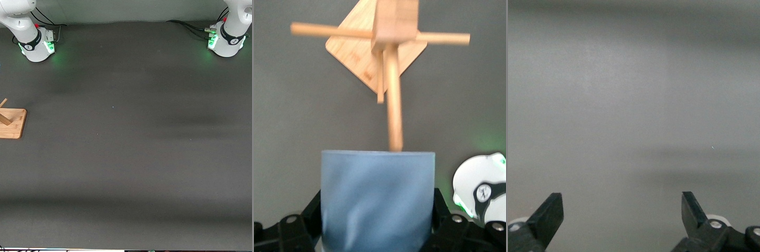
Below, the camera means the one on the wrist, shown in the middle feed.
I'm wondering how far the spot at pixel (x=433, y=215) is from the cup at (x=377, y=178).
[1] 56 millimeters
[2] 37 millimeters
[3] 85 millimeters
1
The cup at (x=377, y=178) is how far from the camera?
[1] 493 millimeters
[2] 288 millimeters
[3] 98 millimeters
[4] 168 millimeters
3
For this photo, is the spot at pixel (x=327, y=238) or the spot at pixel (x=422, y=63) closer to the camera?
[1] the spot at pixel (x=422, y=63)
[2] the spot at pixel (x=327, y=238)
2
Pick the nearer of the spot at pixel (x=355, y=117) and the spot at pixel (x=433, y=215).
[1] the spot at pixel (x=355, y=117)
[2] the spot at pixel (x=433, y=215)
2
